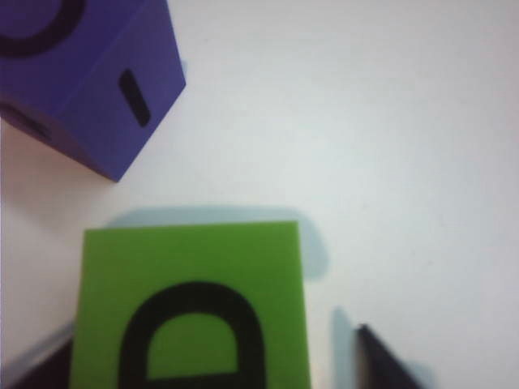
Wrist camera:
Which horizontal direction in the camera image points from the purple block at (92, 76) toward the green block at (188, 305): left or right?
right
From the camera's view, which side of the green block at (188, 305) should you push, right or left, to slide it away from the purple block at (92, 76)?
left
